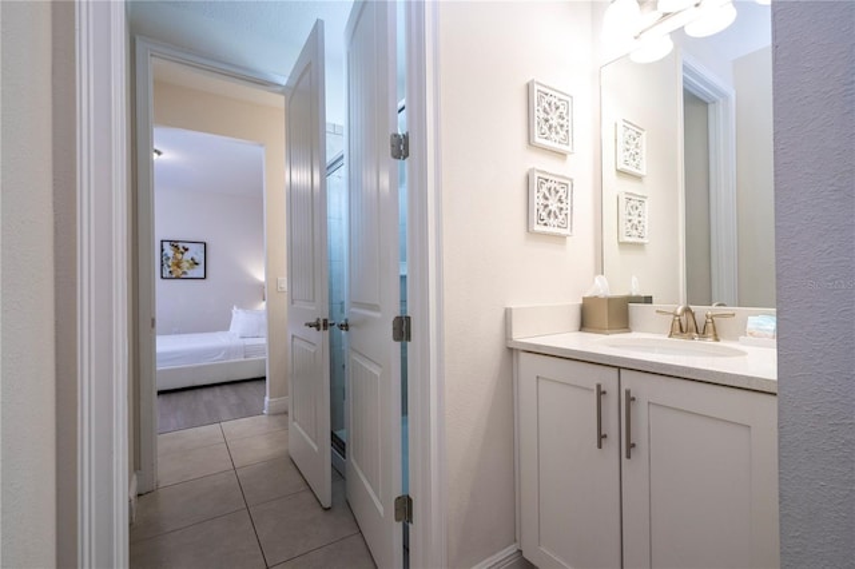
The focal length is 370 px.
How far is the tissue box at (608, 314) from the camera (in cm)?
153.7
